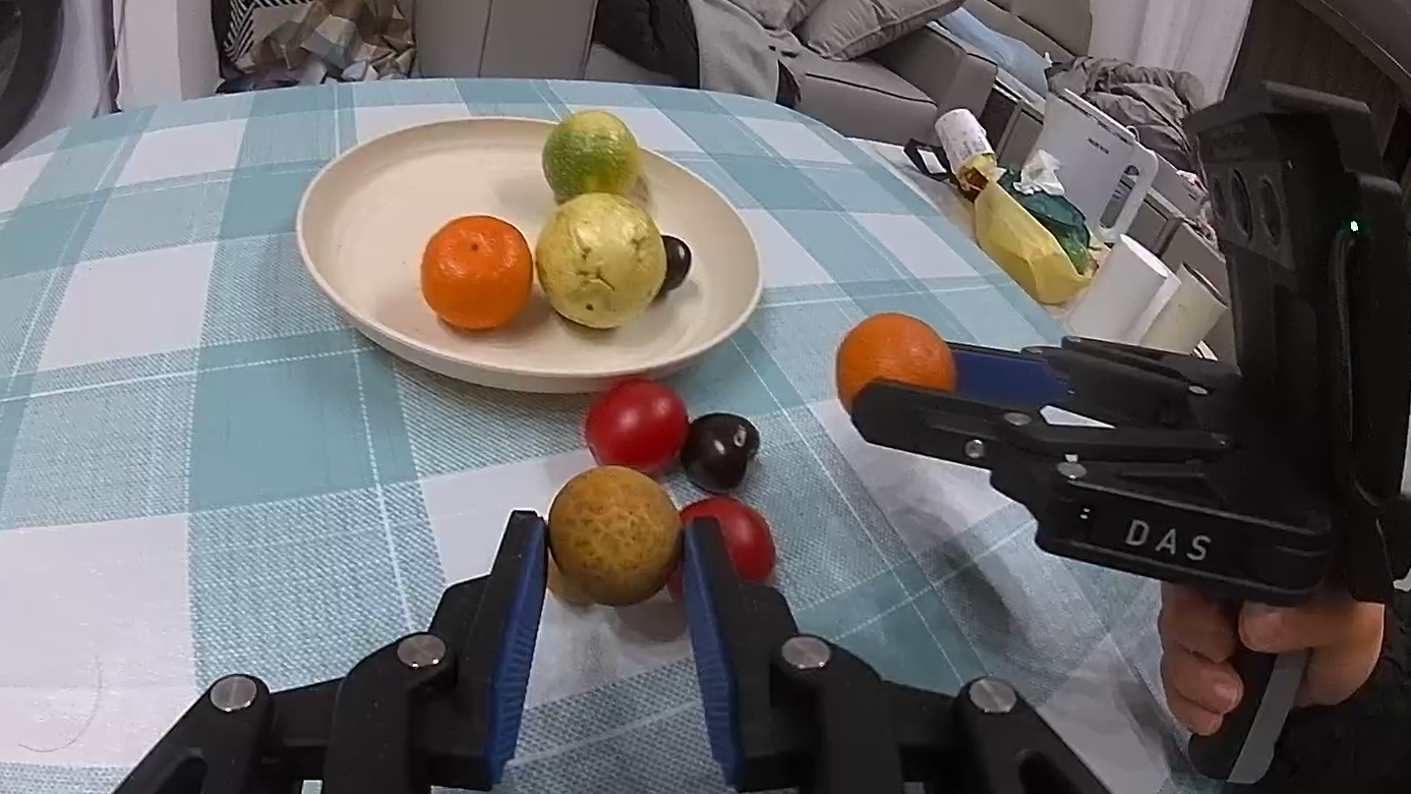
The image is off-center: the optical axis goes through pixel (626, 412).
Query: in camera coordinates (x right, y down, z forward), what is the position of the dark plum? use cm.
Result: (3.3, 2.6, 19.0)
